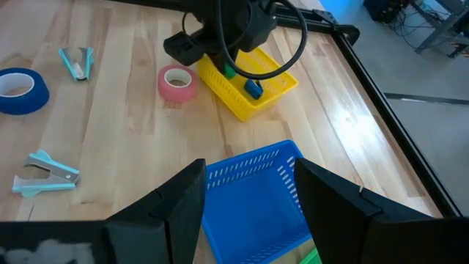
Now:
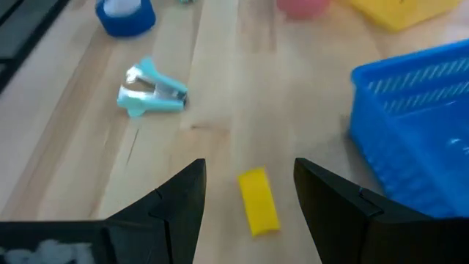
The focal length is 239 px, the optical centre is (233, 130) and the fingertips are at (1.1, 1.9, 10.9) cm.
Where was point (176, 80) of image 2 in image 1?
[68, 166]
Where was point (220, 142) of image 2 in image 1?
[105, 213]
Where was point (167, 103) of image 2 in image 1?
[60, 186]
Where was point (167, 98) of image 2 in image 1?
[60, 181]
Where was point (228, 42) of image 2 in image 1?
[115, 125]
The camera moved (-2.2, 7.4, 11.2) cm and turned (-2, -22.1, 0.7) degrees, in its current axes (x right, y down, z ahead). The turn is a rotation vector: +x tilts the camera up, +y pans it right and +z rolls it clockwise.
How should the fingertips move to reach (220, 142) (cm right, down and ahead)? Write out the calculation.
Same point in image 1: (105, 213)
Lens distortion: small
Corrected for the turn = (105, 213) rotated by (2, 22.1, -0.7) degrees = (209, 196)
Disparity in y = 196 - 142 = 54 px
Pixels from centre = 196 - 130 = 66 px
Depth = (focal length * move down - pixels from centre * move ahead) / disparity = (239 * 7.4 - 66 * 11.2) / 54 = (1768.6 - 739.2) / 54 = 1029.4 / 54 = 19.1 cm
Right of the camera = (x - centre x) * depth / focal length = (220 - 233) * 19.1 / 239 = -1.0 cm
Down from the camera = (y - centre y) * depth / focal length = (142 - 130) * 19.1 / 239 = 1.0 cm
From the fingertips = (right, down, depth) - fingertips = (-1.0, 1.0, 19.1) - (1.1, 1.9, 10.9) = (-2.1, -0.9, 8.2) cm
Between the fingers? no
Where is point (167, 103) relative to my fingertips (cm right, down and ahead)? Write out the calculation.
Same point in image 1: (60, 186)
Lens distortion: small
Corrected for the turn = (60, 186) rotated by (2, 22.1, -0.7) degrees = (175, 170)
Disparity in y = 170 - 103 = 67 px
Pixels from centre = 170 - 130 = 40 px
Depth = (focal length * move down - pixels from centre * move ahead) / disparity = (239 * 7.4 - 40 * 11.2) / 67 = (1768.6 - 448) / 67 = 1320.6 / 67 = 19.7 cm
Right of the camera = (x - centre x) * depth / focal length = (167 - 233) * 19.7 / 239 = -5.4 cm
Down from the camera = (y - centre y) * depth / focal length = (103 - 130) * 19.7 / 239 = -2.2 cm
From the fingertips = (right, down, depth) - fingertips = (-5.4, -2.2, 19.7) - (1.1, 1.9, 10.9) = (-6.5, -4.1, 8.8) cm
Between the fingers? no
